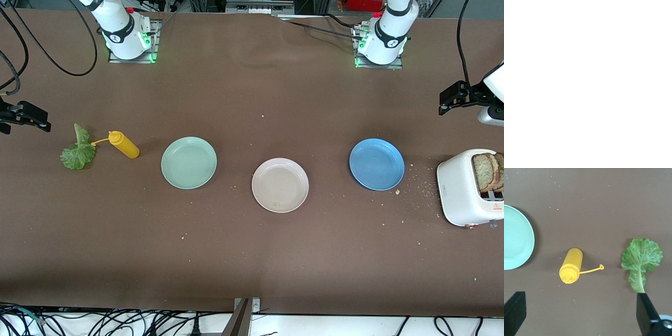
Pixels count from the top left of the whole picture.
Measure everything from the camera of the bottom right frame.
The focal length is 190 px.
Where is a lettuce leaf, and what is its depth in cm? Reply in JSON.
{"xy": [641, 259], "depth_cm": 55.7}
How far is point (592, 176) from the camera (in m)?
0.53
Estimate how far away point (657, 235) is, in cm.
55.8
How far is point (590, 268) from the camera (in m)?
0.58
